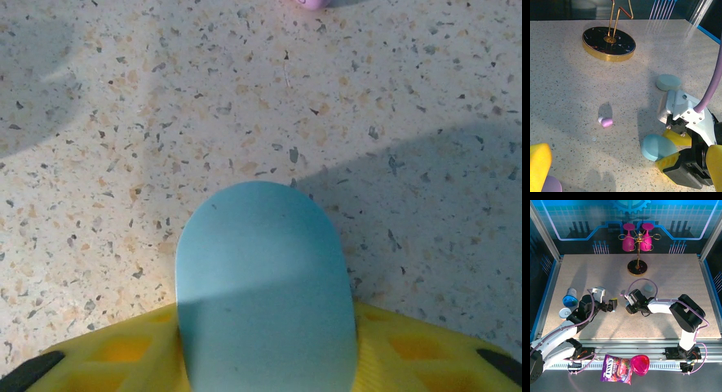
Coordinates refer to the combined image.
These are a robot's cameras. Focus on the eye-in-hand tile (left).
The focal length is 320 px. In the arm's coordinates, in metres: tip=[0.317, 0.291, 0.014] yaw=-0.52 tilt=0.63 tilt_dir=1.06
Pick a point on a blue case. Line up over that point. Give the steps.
Blue case: at (262, 277)
Spot straight below the gripper: (266, 318)
Offset right in the image ≈ -0.001 m
Offset up in the image ≈ 0.013 m
Image right, in the arm's axes = (cos(yaw), sin(yaw)) = (cos(-0.52), sin(-0.52)) = (0.868, -0.497)
Image up, in the arm's axes = (-sin(yaw), cos(yaw)) = (0.497, 0.868)
Move = offset right × image right + offset up × image up = -0.001 × (0.868, -0.497) + 0.013 × (0.497, 0.868) = (0.006, 0.012) m
Target = tip + move = (0.317, 0.291) + (0.006, 0.012) = (0.323, 0.303) m
Length of the move = √(0.006² + 0.012²) = 0.013 m
Already lined up (within 0.02 m)? 0.013 < 0.02, so yes
